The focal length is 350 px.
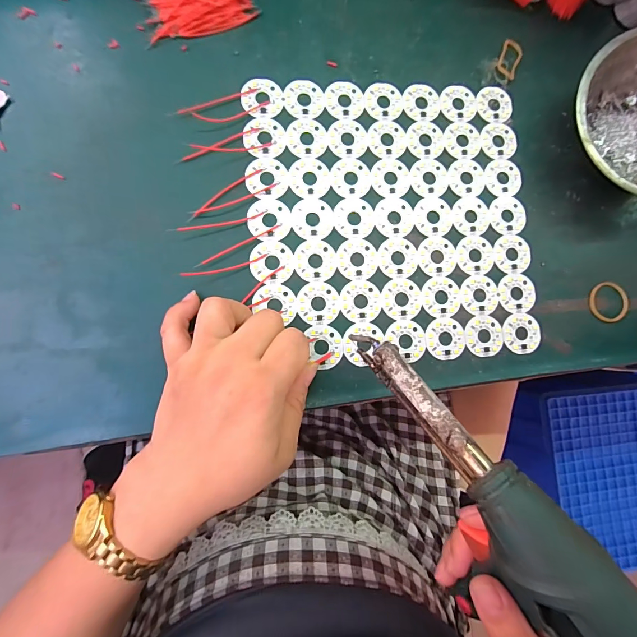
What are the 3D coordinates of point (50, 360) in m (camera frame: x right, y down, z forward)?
(-0.170, 0.026, 0.222)

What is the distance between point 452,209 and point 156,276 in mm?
222

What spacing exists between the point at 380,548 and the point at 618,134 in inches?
15.82

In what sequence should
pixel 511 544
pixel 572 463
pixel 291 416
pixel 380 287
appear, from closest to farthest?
1. pixel 511 544
2. pixel 291 416
3. pixel 380 287
4. pixel 572 463

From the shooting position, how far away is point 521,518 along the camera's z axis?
6.16 inches

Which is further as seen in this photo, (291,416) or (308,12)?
(308,12)

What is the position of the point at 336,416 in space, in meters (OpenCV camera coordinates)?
(0.021, 0.119, 0.425)

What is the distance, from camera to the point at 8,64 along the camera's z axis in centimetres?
23.7

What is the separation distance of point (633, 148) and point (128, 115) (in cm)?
39.5

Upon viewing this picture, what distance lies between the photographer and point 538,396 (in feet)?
2.568

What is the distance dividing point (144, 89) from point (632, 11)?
406mm

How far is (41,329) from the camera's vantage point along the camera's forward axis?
0.733ft

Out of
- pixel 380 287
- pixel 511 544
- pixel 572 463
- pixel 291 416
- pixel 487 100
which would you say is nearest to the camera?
pixel 511 544

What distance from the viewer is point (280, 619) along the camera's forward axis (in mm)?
252

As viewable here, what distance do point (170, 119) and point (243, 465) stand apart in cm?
23.6

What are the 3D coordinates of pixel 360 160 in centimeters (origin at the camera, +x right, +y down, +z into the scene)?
(3.2, -11.8, 26.3)

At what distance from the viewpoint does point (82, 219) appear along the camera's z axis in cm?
22.9

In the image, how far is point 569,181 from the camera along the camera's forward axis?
288 mm

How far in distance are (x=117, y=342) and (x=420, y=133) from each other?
0.267 m

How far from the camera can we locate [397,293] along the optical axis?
25.7 cm

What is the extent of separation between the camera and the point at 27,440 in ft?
0.703

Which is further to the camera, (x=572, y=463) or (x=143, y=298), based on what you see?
(x=572, y=463)

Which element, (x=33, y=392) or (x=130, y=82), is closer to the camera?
(x=33, y=392)
